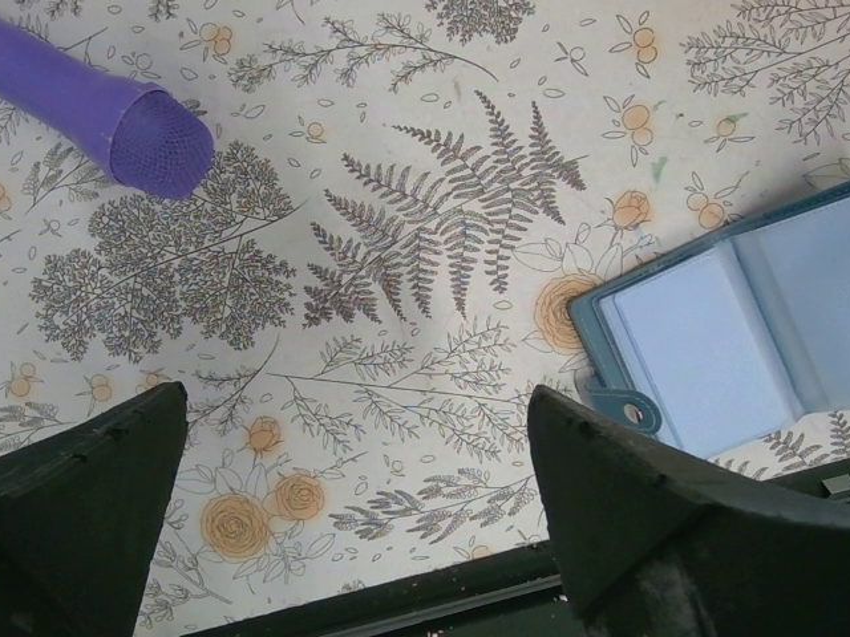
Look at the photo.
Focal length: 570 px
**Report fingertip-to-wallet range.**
about 227 mm

